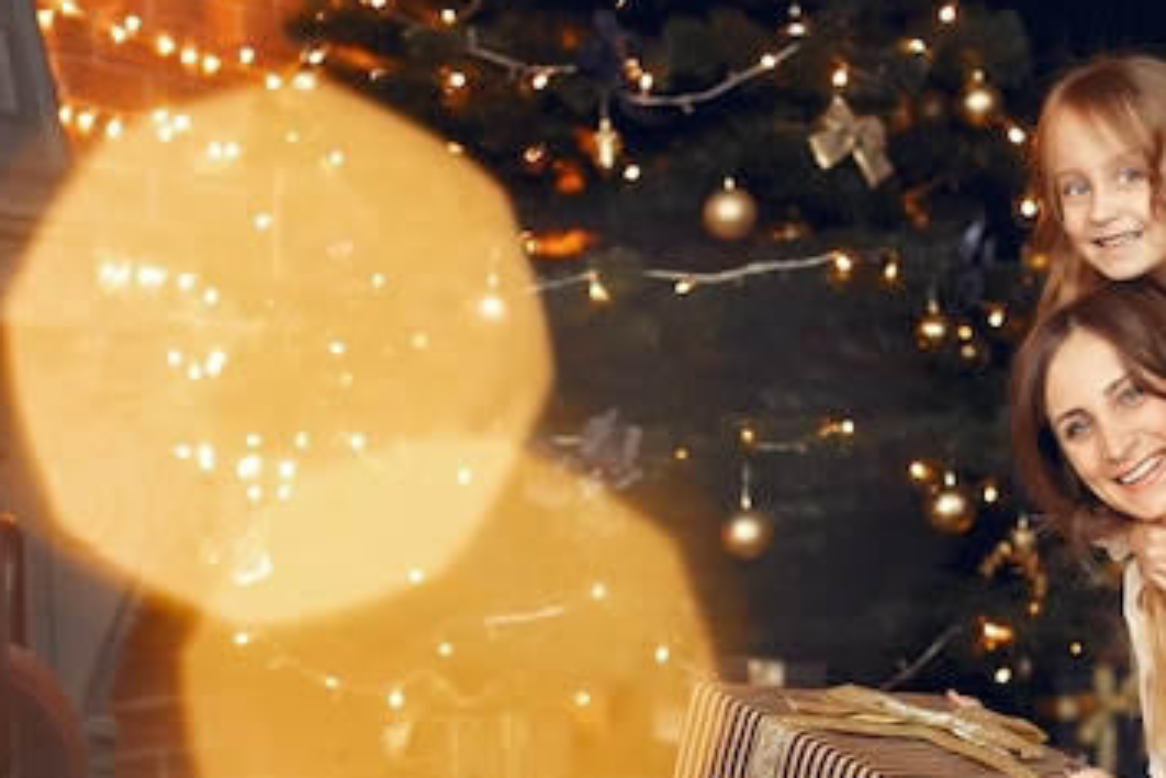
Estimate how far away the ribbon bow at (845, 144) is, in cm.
409.8
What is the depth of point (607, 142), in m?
4.109
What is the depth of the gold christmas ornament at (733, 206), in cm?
402.0
